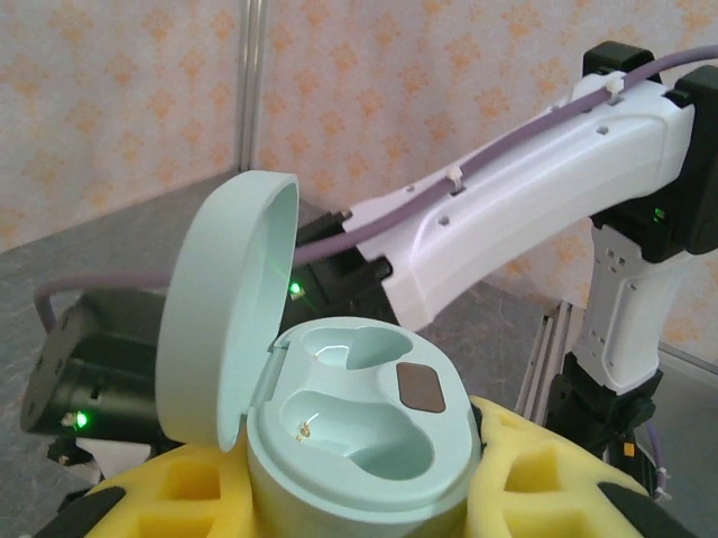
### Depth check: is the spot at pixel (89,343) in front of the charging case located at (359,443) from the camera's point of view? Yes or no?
No.

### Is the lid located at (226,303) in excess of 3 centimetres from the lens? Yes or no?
Yes.

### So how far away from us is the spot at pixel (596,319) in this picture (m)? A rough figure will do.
That's 0.40 metres.

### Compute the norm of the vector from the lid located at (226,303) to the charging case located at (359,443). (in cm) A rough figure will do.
Around 4 centimetres, point to point.

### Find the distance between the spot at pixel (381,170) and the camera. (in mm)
Roughly 865 millimetres.

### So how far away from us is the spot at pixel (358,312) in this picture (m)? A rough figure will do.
About 0.20 metres from the camera.

